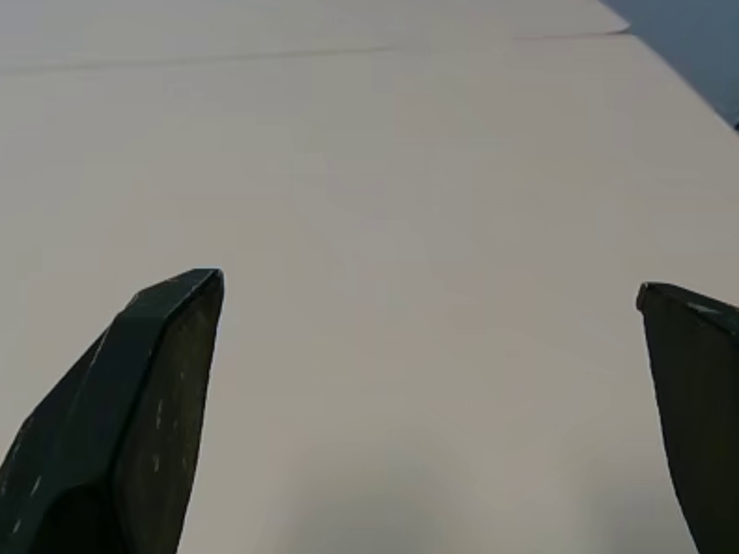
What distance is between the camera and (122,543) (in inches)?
3.20

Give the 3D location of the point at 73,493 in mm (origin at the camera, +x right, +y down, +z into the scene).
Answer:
(-30, 22, 74)

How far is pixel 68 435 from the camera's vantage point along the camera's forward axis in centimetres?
8.1

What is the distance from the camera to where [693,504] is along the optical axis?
0.106 metres

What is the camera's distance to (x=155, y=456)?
0.299 feet

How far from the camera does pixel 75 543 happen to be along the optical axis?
76 mm

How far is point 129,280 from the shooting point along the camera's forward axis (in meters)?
0.249

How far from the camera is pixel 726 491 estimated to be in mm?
97

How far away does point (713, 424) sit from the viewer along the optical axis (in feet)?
0.333

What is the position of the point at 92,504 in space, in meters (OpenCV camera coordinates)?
(-0.028, 0.023, 0.076)

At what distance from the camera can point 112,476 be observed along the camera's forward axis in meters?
0.077
